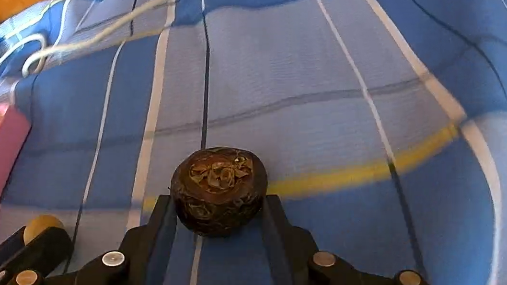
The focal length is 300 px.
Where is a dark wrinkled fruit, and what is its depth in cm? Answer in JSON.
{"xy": [217, 186], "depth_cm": 11.5}
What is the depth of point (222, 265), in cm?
11.8
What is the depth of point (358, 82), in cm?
15.2
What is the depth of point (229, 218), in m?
0.112
